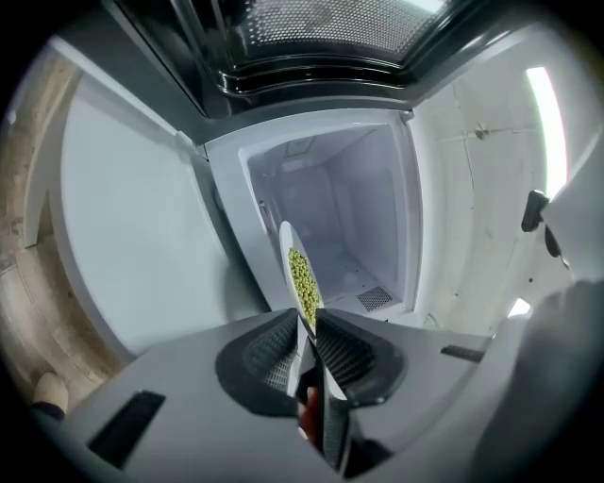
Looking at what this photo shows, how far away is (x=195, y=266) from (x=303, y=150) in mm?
289

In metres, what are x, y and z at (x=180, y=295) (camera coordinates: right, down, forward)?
(-0.074, 0.033, 0.067)

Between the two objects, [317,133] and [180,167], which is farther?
[317,133]

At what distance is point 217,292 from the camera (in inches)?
4.17

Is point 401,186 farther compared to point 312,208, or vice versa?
point 312,208

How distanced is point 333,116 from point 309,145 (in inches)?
5.96

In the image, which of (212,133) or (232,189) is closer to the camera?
(212,133)

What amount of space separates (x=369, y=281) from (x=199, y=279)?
0.31 metres

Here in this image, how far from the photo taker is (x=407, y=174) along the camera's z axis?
0.482ft

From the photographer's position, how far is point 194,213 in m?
0.10

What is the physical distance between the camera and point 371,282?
0.944 feet

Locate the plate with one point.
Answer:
(287,240)

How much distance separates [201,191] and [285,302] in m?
0.16

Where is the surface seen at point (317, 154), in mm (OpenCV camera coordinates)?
(31, -197, 292)

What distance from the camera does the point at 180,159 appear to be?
9.0 cm

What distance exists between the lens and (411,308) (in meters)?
0.23

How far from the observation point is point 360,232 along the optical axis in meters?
0.34

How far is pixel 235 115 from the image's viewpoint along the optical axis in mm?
80
